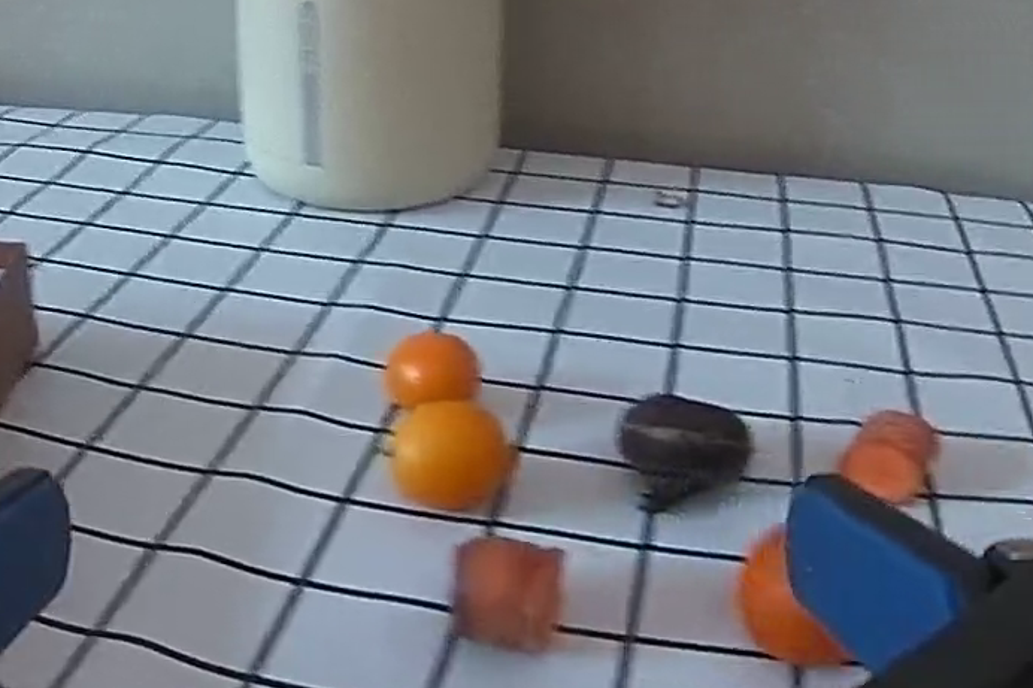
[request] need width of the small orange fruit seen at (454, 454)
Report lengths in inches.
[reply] I'd say 1.5 inches.
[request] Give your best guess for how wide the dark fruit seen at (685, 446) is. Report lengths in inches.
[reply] The dark fruit seen at (685, 446): about 1.5 inches.
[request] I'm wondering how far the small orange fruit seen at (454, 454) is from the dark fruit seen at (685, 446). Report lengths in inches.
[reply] Approximately 2.8 inches.
